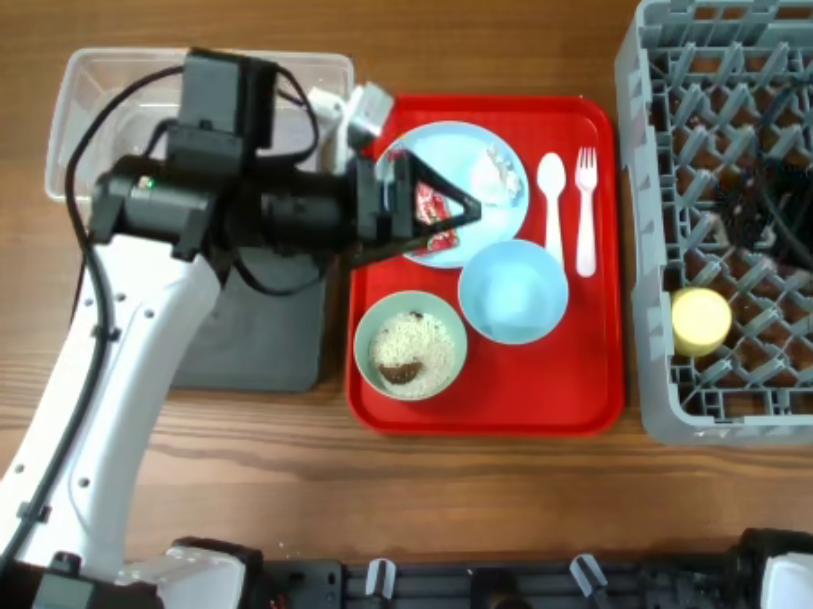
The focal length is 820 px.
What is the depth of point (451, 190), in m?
0.60
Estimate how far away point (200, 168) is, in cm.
48.9
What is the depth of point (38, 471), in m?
0.41
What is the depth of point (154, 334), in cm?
44.4
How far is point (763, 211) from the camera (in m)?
0.58
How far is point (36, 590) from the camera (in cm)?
44.4
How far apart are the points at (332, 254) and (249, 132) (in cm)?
11.2
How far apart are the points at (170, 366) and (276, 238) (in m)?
0.14
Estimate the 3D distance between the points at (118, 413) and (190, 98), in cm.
21.0
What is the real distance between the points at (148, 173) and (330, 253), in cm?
16.4
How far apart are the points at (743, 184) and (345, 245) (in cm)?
30.1
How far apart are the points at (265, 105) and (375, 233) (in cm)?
11.3
